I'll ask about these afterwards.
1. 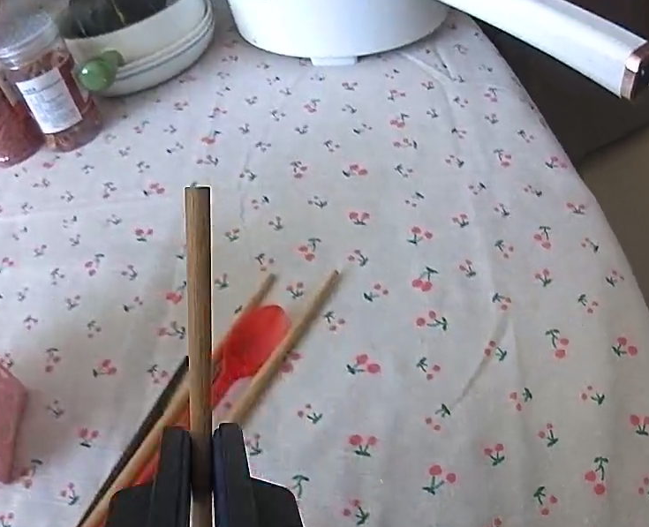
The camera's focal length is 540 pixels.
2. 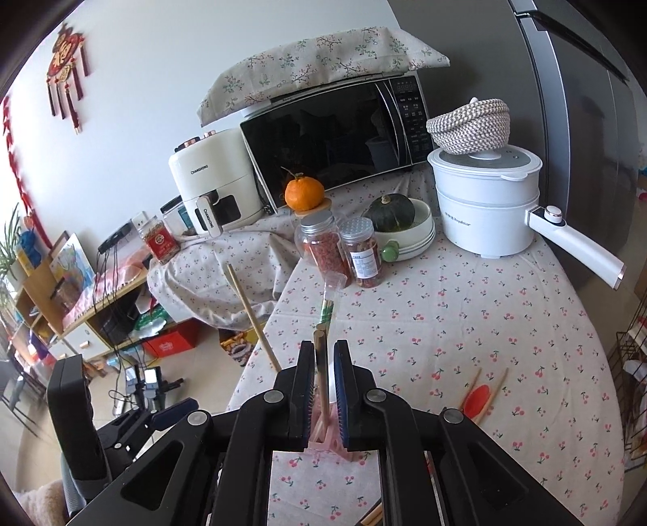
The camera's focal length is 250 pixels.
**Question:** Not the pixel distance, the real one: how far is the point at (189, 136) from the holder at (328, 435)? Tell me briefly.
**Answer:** About 98.7 centimetres apart.

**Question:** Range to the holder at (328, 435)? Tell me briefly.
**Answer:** Around 18.4 centimetres.

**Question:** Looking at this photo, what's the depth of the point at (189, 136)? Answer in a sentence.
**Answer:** I'd say 69.8 centimetres.

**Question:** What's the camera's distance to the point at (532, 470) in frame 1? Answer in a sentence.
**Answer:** That's 23.7 centimetres.

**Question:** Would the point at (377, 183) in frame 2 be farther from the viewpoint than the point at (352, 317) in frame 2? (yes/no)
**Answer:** yes

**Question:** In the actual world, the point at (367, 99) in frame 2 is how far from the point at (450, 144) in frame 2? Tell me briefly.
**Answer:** Approximately 24.0 centimetres.

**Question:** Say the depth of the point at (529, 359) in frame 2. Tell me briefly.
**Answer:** Roughly 24.2 centimetres.

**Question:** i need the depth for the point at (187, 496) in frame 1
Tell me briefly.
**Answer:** Depth: 9.1 centimetres.

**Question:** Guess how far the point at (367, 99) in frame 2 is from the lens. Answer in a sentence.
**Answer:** The point at (367, 99) in frame 2 sits about 45.4 centimetres away.

